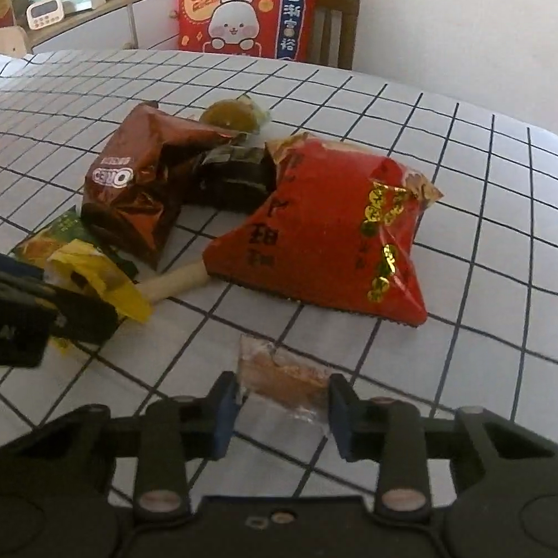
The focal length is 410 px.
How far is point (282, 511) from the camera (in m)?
0.056
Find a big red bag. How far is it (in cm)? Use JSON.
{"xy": [325, 229], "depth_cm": 16.5}
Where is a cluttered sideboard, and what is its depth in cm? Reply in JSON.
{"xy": [70, 1], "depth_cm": 62.6}
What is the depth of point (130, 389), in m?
0.170
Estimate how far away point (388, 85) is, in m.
0.375
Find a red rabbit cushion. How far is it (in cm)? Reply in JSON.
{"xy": [242, 18], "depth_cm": 81.0}
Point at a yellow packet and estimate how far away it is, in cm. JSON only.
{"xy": [98, 280], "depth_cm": 15.7}
